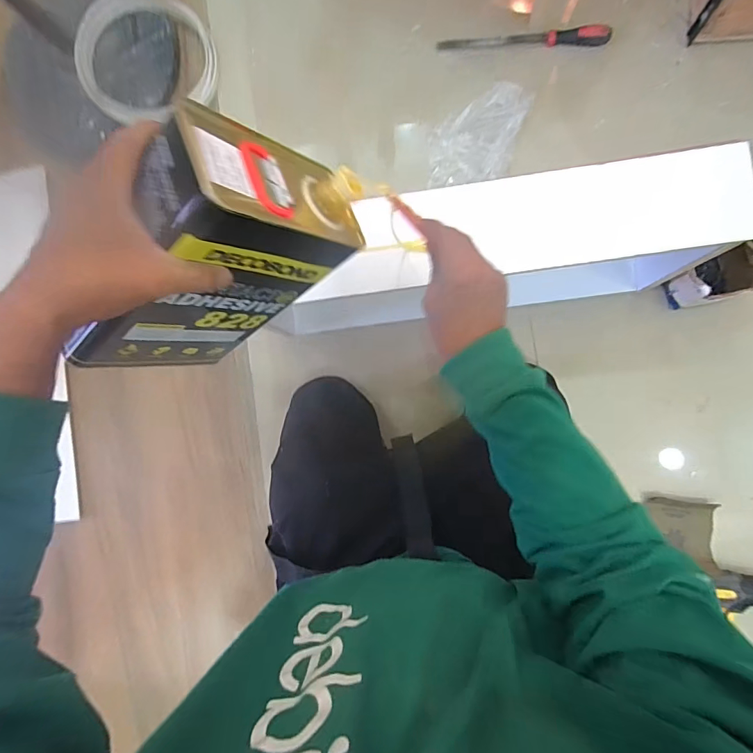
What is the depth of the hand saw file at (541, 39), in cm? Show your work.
Edge pixels: (440, 41), (612, 36)
Real size ≈ 31.3 cm
Size in pixels = sqrt((612 - 440)^2 + (41 - 36)^2) = 172 px
Focal length ≈ 430 px
Depth = focal length * real size / size in pixels = 430 * 31.3 / 172 = 78.2 cm
